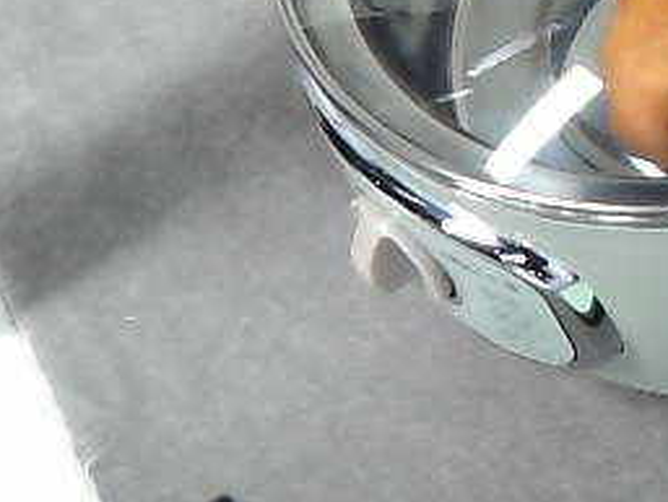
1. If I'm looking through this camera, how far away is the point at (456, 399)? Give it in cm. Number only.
39.8
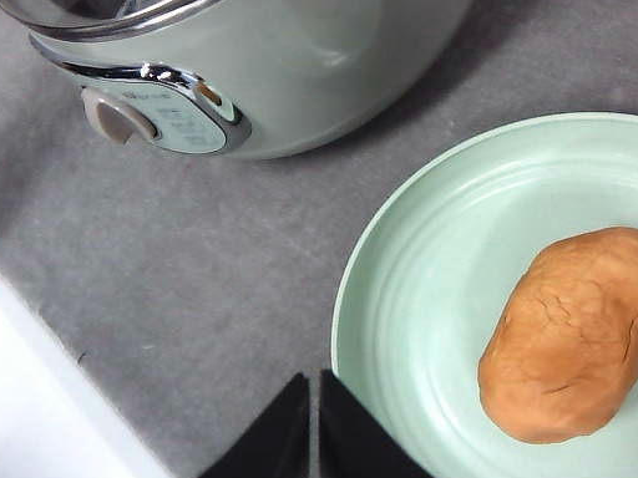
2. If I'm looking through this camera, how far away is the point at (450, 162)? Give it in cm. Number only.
27.1
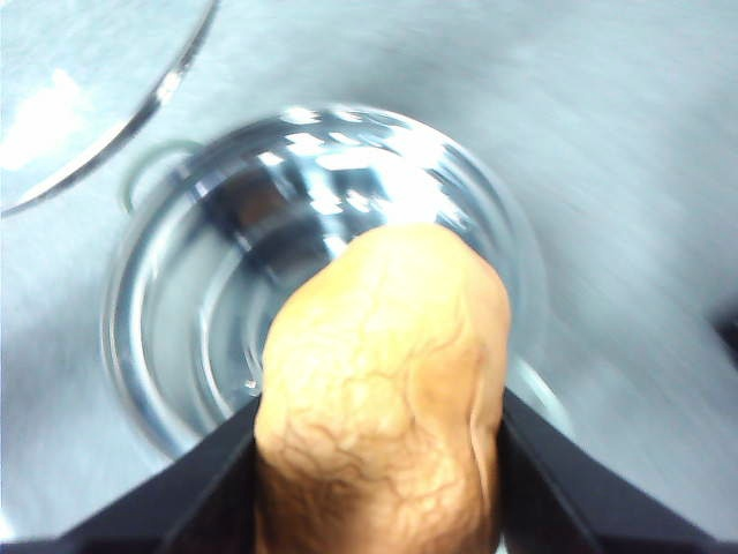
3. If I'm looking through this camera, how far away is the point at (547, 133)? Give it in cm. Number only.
45.8
